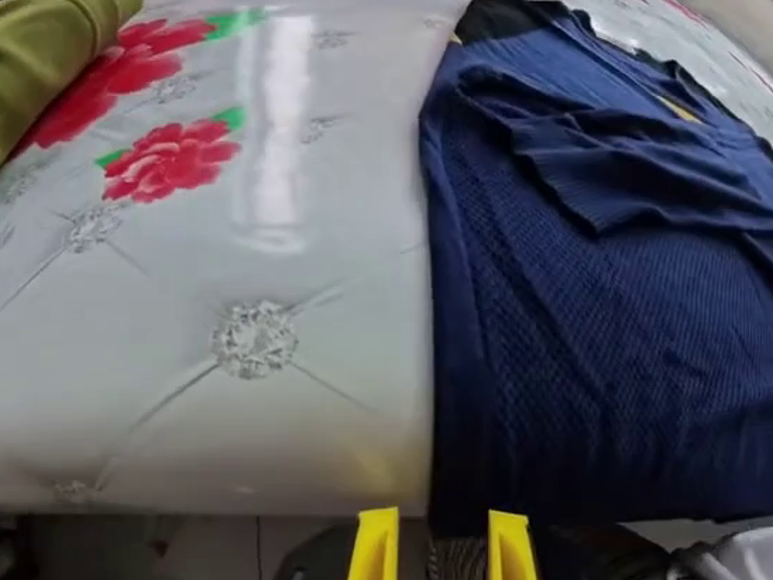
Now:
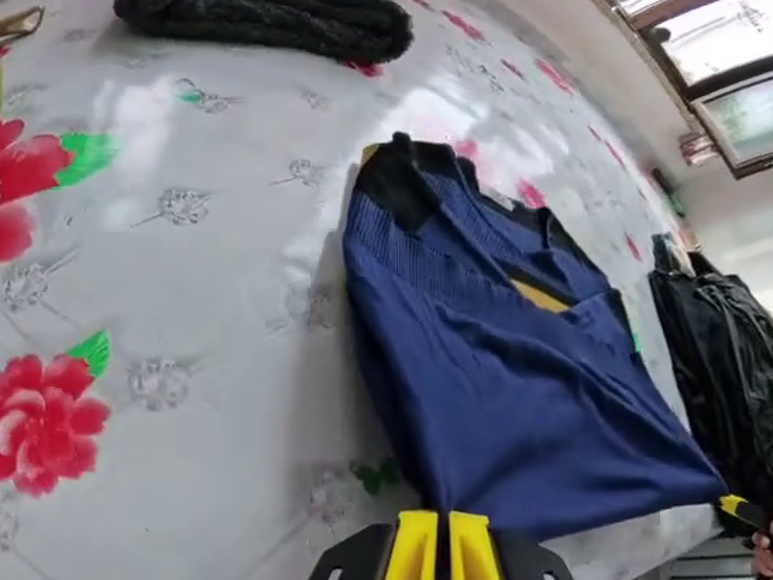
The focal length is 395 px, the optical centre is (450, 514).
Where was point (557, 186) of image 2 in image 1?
[708, 82]
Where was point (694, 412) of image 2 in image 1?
out of view
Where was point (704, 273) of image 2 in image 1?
out of view
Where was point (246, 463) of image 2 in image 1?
[378, 183]
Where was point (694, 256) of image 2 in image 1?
out of view
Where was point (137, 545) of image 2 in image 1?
[238, 233]
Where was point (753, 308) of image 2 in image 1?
out of view
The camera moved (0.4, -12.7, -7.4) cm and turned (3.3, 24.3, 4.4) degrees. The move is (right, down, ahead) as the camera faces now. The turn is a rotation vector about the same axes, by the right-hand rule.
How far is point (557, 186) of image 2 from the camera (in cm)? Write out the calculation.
In image 1: (708, 82)
Lens distortion: too large to triangulate
Depth by eye ≈ 58.8 cm
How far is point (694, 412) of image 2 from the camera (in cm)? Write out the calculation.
In image 1: out of view, so can't triangulate
Depth by eye ≈ 82.2 cm
